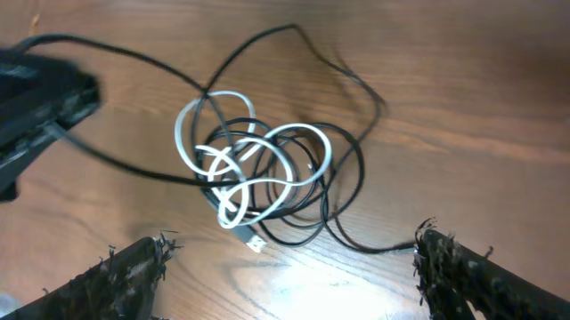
The camera is separated from the point at (338, 72) by 39.6 centimetres.
The estimated depth of the point at (427, 194) from the camera is 33.5 centimetres.
Measured from the camera, the point at (320, 27) is 41.5 centimetres away.
